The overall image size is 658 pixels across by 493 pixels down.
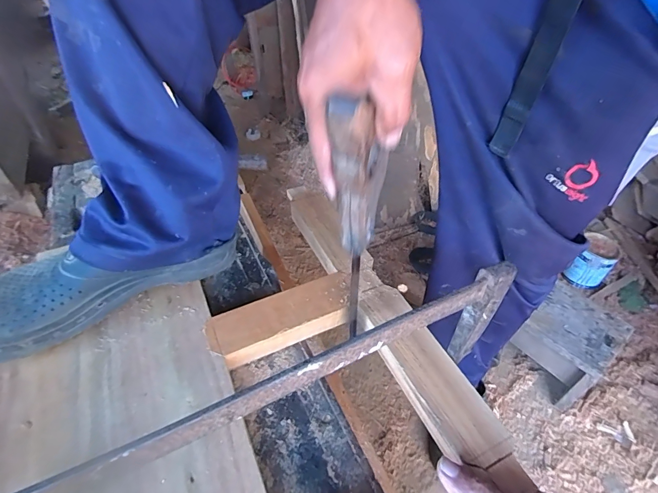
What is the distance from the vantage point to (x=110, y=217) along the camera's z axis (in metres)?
0.354

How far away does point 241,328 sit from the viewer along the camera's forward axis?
390mm

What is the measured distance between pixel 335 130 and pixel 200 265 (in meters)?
0.264

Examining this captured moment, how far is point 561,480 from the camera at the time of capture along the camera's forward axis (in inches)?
29.12

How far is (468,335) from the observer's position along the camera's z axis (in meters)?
0.339

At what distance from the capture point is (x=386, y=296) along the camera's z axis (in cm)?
42.1

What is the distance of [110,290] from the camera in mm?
374

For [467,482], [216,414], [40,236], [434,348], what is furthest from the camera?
[40,236]

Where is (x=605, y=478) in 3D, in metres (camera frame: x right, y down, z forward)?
(0.554, 0.465, 0.749)

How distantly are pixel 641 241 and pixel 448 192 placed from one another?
1.166 m

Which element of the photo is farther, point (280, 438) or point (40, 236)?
point (40, 236)

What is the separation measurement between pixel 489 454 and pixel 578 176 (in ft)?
1.001

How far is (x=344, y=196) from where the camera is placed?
275 mm

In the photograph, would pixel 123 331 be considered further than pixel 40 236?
No

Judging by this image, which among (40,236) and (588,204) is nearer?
(588,204)

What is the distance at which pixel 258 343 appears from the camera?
38.0cm

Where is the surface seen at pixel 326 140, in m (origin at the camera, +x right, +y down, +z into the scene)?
(-0.002, -0.070, 0.248)

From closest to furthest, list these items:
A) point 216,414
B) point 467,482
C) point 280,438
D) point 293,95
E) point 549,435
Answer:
point 216,414
point 467,482
point 280,438
point 549,435
point 293,95

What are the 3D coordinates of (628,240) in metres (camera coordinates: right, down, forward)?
(0.998, -0.019, 1.248)

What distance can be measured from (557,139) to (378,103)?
0.860 feet

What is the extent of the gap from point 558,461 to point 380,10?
3.002 feet

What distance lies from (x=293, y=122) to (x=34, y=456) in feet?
5.486

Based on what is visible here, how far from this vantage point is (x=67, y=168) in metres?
0.662
